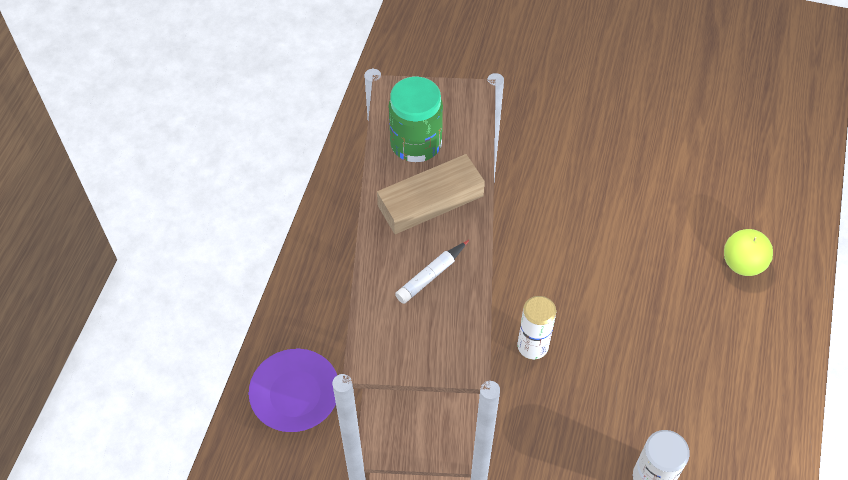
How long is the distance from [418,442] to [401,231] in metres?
0.317

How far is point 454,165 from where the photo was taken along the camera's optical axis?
1303mm

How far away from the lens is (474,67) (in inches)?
84.93

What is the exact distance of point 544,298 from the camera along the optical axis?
1719 mm

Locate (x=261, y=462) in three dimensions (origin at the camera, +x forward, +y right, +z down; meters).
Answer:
(1.712, -0.261, 0.357)

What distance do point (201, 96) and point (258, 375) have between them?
5.385 ft

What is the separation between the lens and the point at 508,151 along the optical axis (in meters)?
2.044

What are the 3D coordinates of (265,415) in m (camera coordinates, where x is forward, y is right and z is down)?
(1.739, -0.259, 0.286)

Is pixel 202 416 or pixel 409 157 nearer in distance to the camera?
pixel 409 157

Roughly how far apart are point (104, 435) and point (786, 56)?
5.964 ft

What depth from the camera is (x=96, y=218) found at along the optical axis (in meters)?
2.729

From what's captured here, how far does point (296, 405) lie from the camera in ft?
5.774

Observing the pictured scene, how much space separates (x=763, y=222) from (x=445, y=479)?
768mm

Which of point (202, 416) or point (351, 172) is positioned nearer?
point (351, 172)

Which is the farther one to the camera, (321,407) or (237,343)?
(237,343)

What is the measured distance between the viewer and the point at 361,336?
3.981 feet

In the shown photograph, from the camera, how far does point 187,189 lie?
3.041 metres
